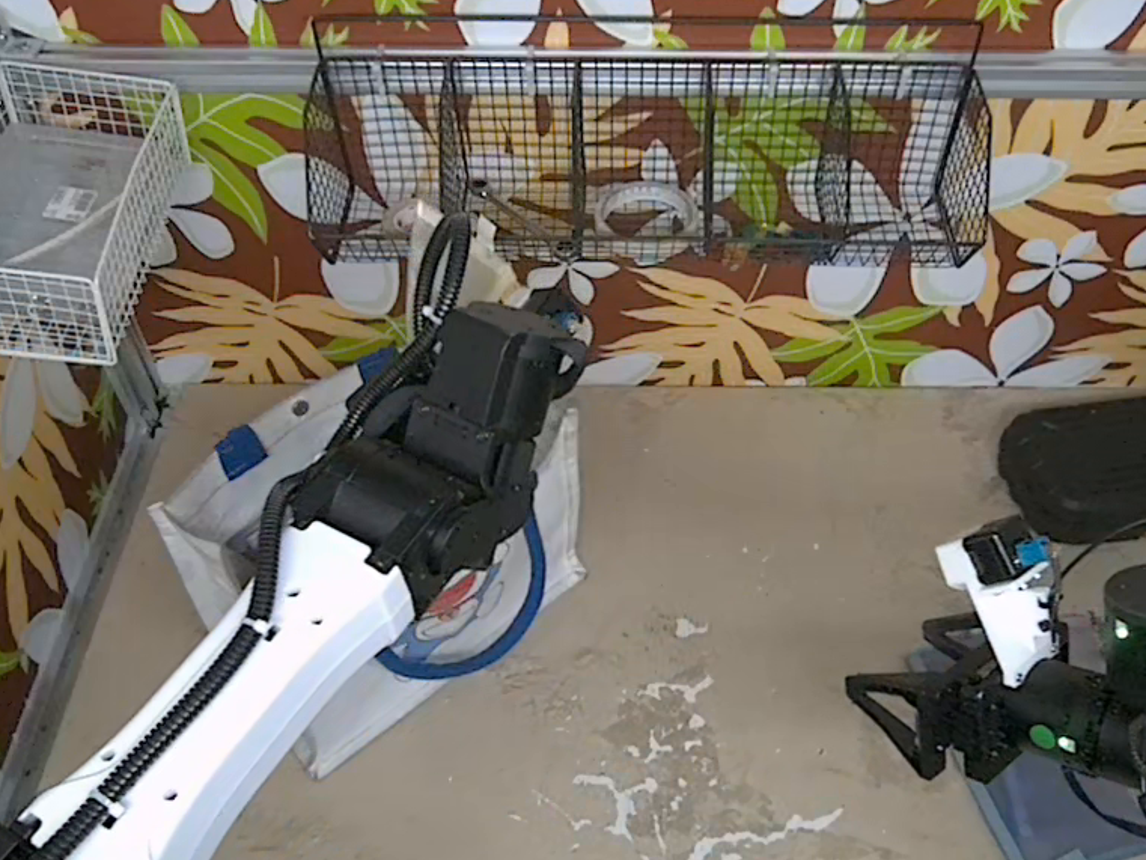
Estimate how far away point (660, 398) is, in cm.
124.5
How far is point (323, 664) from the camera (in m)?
0.491
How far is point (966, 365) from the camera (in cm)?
124.8
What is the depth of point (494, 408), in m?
0.566
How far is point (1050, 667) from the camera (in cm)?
64.2
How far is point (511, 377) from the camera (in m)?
0.570
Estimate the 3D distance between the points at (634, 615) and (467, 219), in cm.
40.5
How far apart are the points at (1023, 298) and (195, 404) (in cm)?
91.8
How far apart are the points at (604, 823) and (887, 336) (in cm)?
62.8
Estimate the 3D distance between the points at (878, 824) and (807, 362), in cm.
54.3
